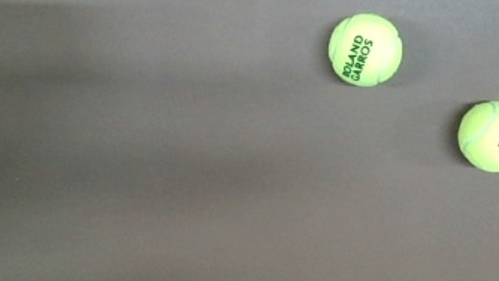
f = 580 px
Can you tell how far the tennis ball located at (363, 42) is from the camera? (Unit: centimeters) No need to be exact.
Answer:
about 52 cm
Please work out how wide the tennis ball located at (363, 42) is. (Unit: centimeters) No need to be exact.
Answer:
about 7 cm
